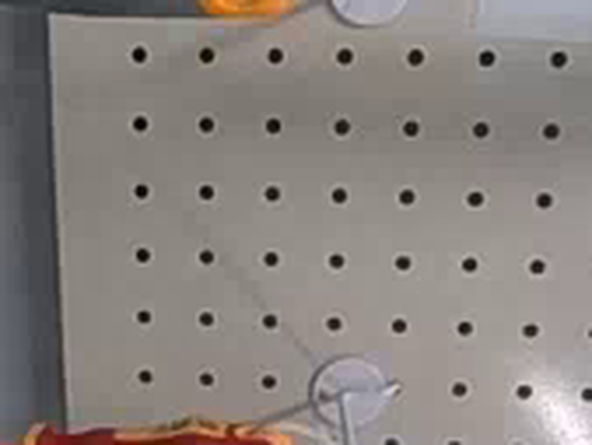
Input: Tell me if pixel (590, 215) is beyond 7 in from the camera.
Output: Yep.
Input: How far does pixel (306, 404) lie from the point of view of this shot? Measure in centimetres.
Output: Roughly 35.0 cm.
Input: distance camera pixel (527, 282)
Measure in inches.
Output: Estimated at 13.3 in.
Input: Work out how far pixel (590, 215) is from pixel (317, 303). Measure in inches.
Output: ~4.8 in
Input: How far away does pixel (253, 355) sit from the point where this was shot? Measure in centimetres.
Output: Looks like 34.7 cm.
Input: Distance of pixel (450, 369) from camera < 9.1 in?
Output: Nope.
